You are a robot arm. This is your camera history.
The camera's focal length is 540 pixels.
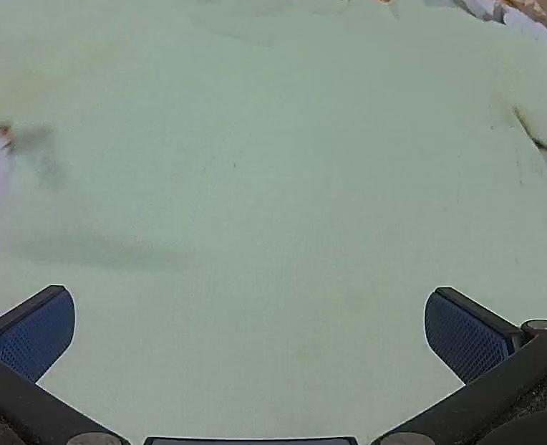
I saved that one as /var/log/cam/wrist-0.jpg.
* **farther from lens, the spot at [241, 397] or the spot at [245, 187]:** the spot at [245, 187]
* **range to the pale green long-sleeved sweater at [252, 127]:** 14.0 inches
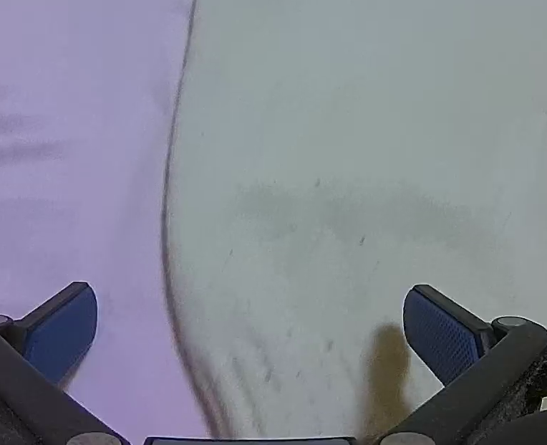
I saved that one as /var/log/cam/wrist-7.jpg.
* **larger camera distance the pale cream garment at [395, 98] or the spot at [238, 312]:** the pale cream garment at [395, 98]
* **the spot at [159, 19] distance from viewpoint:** 9.8 inches
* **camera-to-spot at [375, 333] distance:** 6.4 inches
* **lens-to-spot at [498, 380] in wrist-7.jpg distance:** 3.2 inches
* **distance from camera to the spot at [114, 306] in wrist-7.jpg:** 6.1 inches
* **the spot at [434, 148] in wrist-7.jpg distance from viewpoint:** 8.6 inches
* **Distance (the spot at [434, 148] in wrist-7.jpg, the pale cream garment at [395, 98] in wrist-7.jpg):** 1.2 inches
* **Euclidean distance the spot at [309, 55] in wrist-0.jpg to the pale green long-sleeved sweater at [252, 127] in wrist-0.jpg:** 3.7 inches
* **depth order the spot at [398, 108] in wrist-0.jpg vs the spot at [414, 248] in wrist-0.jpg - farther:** the spot at [398, 108] in wrist-0.jpg
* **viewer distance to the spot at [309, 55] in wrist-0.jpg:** 16.1 inches
